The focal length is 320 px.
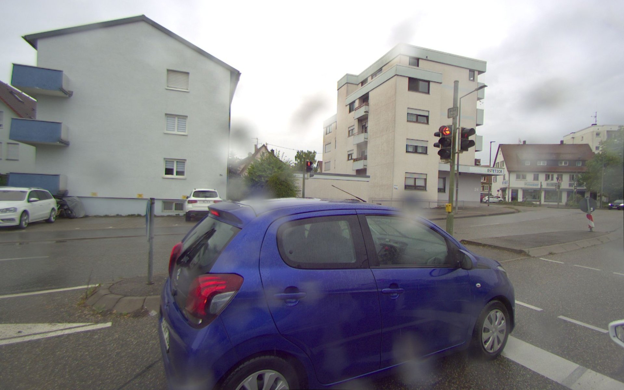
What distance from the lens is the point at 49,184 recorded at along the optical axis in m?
16.6

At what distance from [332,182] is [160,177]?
10543 mm

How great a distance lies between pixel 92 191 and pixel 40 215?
5.65 m

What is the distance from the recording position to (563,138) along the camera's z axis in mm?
77446

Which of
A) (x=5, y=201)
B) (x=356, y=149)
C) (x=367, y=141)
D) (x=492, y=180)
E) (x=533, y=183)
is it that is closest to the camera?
(x=5, y=201)

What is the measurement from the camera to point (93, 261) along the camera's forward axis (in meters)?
18.4

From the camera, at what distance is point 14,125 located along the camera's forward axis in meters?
16.1

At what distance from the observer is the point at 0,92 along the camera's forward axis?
98.1ft

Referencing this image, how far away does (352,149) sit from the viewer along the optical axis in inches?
1454

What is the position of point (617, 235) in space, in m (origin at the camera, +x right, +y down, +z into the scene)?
(11.48, 1.37, 12.11)

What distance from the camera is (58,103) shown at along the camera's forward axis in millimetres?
17685

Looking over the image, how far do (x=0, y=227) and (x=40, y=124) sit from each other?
7760mm

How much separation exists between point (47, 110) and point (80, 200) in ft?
16.4

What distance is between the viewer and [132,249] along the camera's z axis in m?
19.0

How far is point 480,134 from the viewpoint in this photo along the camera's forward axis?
1379 inches

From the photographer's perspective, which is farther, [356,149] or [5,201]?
[356,149]

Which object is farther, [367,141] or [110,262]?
[367,141]

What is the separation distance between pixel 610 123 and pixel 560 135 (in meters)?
12.1

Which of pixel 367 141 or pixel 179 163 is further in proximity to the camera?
pixel 367 141

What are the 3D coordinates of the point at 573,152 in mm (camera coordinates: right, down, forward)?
(54463, -9029, 67221)

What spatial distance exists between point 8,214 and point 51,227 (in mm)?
1291

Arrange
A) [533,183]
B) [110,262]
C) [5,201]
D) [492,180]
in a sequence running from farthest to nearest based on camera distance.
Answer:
[492,180]
[533,183]
[110,262]
[5,201]

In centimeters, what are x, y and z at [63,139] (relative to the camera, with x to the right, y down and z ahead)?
(-1362, -300, 1737)
